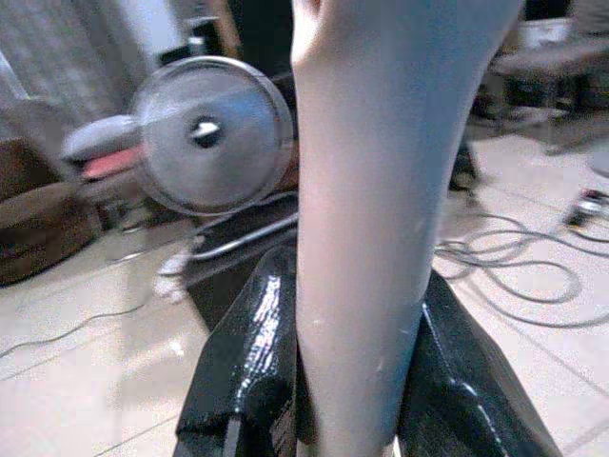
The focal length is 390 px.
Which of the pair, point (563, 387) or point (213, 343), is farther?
point (563, 387)

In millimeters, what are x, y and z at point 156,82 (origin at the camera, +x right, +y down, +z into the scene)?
(-391, -384, 993)

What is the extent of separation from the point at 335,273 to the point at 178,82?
1.08 meters

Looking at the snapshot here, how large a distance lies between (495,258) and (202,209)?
888 millimetres

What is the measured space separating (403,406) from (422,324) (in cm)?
1.5

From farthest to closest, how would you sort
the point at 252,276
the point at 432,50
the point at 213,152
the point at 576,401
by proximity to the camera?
the point at 213,152
the point at 576,401
the point at 252,276
the point at 432,50

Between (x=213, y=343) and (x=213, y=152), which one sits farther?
(x=213, y=152)

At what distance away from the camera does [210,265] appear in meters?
1.03

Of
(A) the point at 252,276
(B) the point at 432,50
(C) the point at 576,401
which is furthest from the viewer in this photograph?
(C) the point at 576,401

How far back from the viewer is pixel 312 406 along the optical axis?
67 mm

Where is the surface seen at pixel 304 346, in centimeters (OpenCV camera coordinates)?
(0.0, 1.9, 6.4)

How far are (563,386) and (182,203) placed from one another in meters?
1.00

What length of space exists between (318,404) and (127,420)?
3.800 feet

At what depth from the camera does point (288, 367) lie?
0.06m

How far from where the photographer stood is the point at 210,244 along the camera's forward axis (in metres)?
1.10

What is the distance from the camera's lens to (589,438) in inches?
29.76

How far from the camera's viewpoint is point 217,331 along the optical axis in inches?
2.49

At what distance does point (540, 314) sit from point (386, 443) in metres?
1.09

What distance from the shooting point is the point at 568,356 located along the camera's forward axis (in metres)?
0.88

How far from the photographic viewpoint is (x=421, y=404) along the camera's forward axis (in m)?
0.06

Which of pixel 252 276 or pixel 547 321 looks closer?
pixel 252 276

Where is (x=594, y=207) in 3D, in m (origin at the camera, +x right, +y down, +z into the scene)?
(0.915, -0.075, 1.218)

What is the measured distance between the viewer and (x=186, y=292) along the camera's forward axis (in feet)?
3.24
